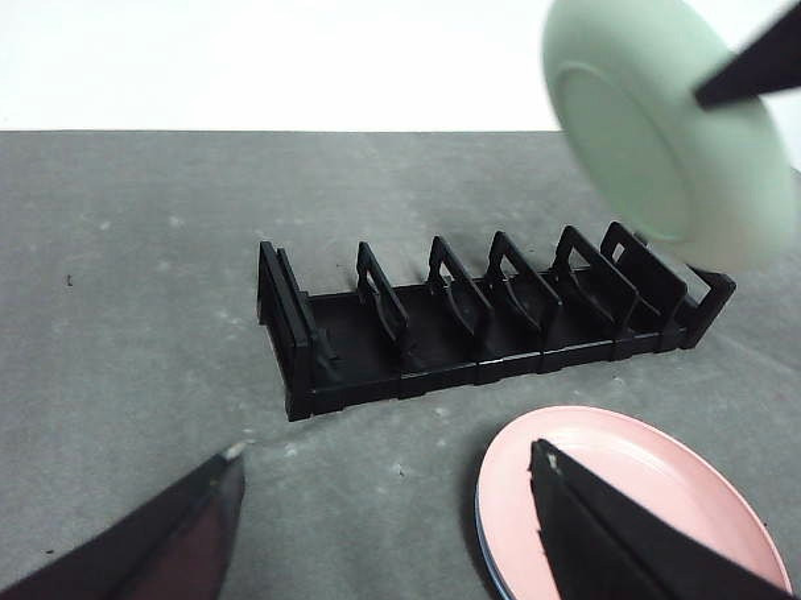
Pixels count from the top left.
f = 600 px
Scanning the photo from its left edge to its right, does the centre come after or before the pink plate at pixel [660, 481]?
before
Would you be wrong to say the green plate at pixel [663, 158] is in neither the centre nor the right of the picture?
yes
